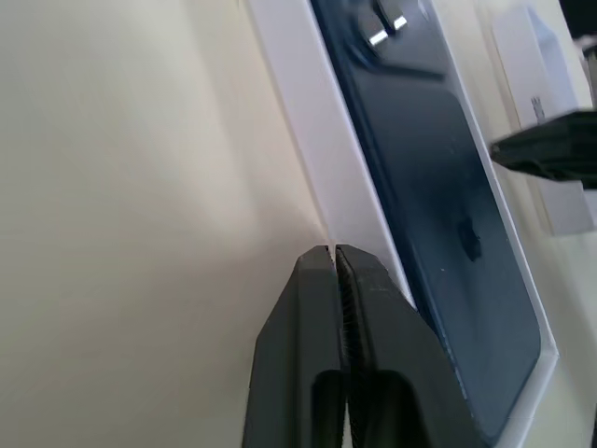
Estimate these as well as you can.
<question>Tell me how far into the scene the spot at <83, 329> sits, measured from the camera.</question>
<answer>About 0.068 meters.</answer>
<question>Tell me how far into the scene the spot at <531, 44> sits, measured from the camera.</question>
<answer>About 0.312 meters.</answer>
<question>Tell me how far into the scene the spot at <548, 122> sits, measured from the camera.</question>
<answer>About 0.171 meters.</answer>
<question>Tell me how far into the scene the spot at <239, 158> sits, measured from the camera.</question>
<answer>About 0.098 meters.</answer>
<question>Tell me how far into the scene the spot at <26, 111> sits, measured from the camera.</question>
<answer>About 0.070 meters.</answer>
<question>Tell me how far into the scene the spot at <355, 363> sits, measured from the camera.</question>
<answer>About 0.063 meters.</answer>
